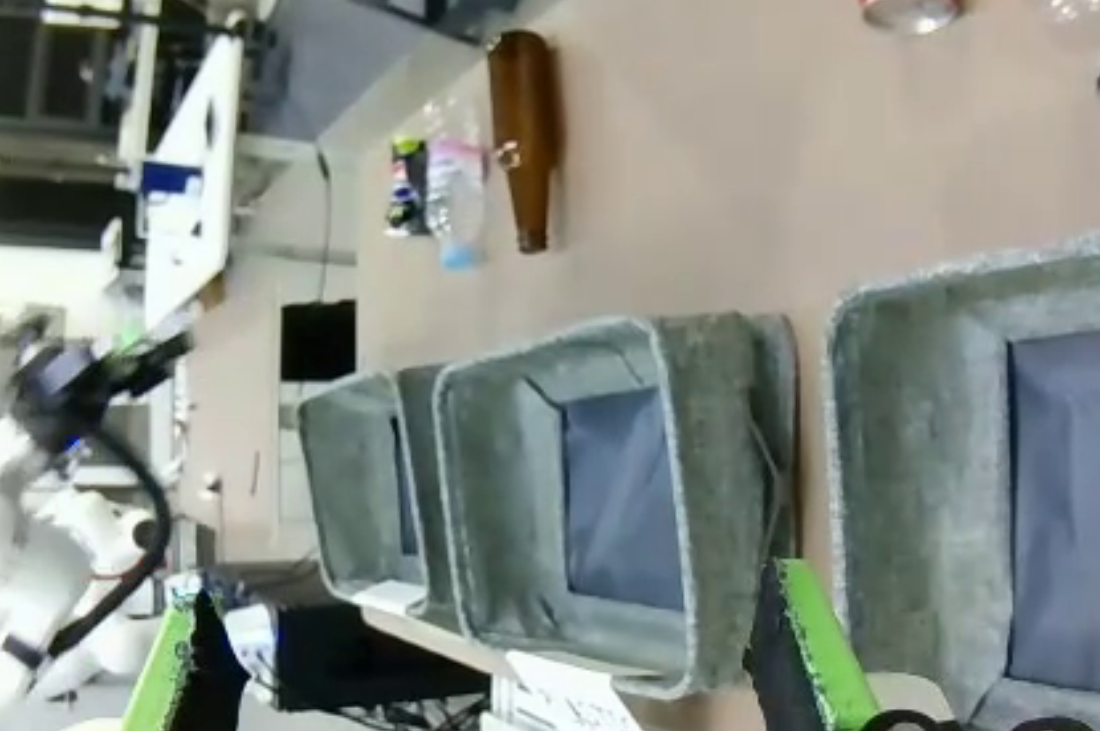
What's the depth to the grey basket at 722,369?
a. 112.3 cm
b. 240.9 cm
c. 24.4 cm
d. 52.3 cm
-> d.
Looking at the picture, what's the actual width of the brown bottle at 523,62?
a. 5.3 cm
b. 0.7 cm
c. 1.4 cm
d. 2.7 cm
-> a.
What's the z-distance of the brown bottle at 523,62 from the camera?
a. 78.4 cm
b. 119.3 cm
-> a.
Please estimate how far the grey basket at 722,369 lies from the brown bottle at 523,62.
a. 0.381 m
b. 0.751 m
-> a.
